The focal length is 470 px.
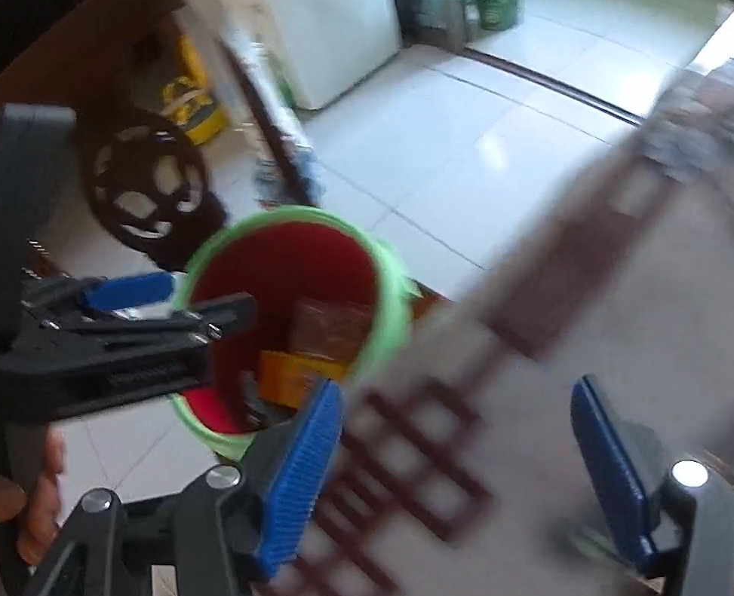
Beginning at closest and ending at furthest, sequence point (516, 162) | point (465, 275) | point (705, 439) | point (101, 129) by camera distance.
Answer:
point (705, 439) → point (101, 129) → point (465, 275) → point (516, 162)

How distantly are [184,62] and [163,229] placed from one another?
1.466 metres

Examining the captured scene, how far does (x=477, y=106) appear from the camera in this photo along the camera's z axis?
1.436m

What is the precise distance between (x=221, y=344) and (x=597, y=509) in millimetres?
418

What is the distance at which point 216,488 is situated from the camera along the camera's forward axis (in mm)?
79

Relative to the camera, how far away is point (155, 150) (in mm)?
522

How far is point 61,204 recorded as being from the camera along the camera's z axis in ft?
6.312

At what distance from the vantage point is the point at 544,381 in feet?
0.786

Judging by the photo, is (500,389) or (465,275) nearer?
(500,389)

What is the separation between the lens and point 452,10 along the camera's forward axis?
149.0 centimetres

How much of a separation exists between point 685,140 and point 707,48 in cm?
17.7

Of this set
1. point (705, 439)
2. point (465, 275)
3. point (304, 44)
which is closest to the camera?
point (705, 439)

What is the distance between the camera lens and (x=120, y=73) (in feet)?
1.457

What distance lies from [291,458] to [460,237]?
1149 mm

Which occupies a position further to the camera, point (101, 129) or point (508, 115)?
point (508, 115)

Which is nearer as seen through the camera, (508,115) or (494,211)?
(494,211)

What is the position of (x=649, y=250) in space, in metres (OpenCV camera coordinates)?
(0.179, -0.029, 0.255)

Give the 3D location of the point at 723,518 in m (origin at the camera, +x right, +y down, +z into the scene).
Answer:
(0.057, 0.039, 0.054)

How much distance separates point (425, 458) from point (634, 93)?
157.6 cm

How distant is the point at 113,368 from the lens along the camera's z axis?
13.6 cm

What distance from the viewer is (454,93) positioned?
4.917ft

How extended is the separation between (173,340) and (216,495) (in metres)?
0.096

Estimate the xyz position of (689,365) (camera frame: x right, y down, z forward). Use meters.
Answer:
(0.180, 0.042, 0.215)
